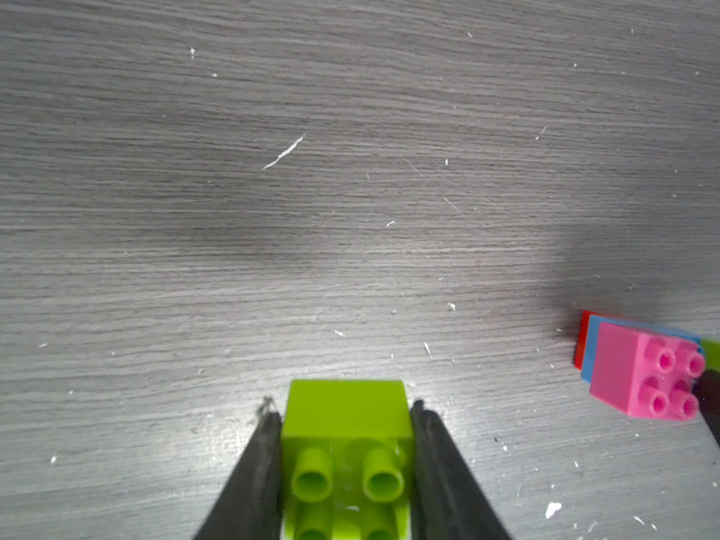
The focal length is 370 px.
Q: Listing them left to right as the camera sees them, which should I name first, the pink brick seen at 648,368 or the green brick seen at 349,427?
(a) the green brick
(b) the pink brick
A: a
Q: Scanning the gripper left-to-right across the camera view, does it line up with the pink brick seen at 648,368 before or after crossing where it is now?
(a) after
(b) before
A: a
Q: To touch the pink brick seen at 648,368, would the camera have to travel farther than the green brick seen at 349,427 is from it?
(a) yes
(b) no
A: a
